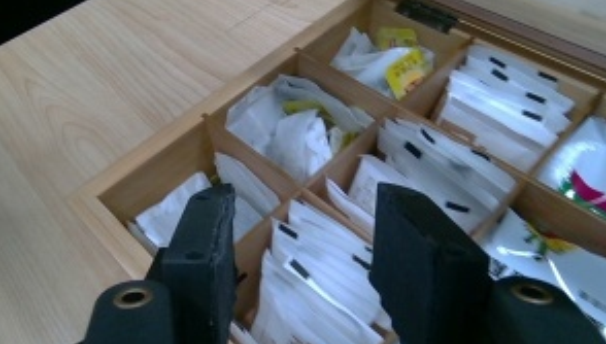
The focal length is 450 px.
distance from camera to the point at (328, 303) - 172 millimeters
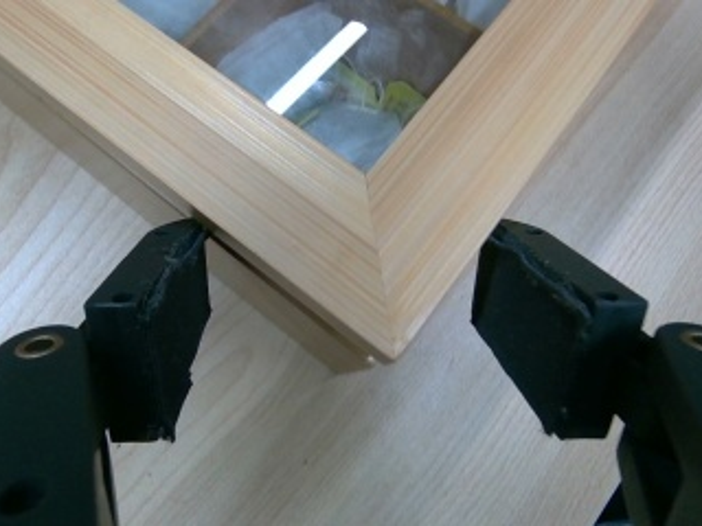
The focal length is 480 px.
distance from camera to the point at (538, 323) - 85 millimeters
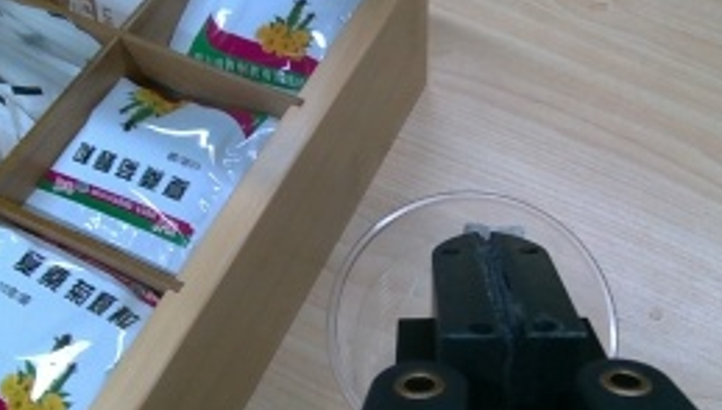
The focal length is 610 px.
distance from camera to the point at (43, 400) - 171 millimeters
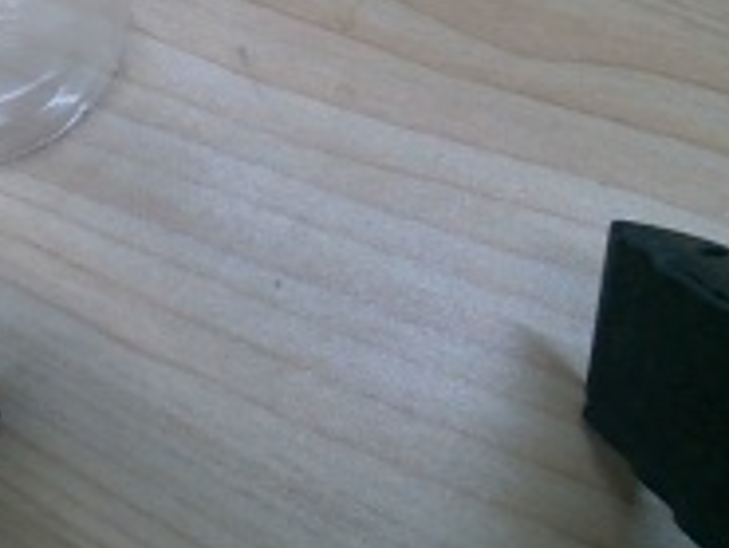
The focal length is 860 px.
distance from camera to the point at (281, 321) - 109 millimeters
